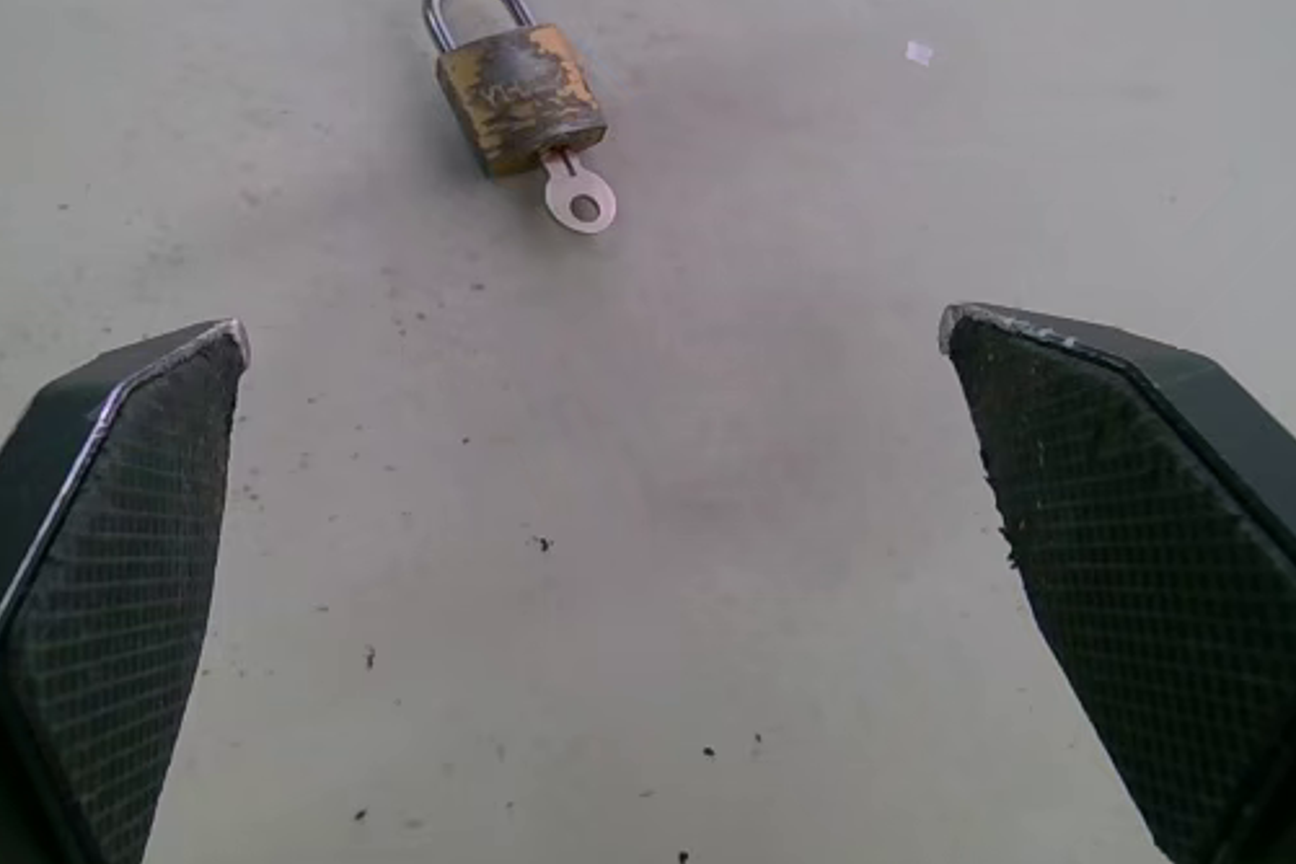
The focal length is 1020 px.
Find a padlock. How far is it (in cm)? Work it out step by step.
Location: (518, 89)
Opposite edges: (463, 131), (581, 72)
Size in pixels = sqrt((581 - 463)^2 + (131 - 72)^2) = 132 px
Actual size ≈ 2.4 cm
Depth = focal length * actual size / size in pixels = 1020 * 2.4 / 132 = 18.5 cm
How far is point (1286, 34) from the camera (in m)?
0.23
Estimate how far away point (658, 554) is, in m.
0.16
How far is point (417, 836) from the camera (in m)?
0.14
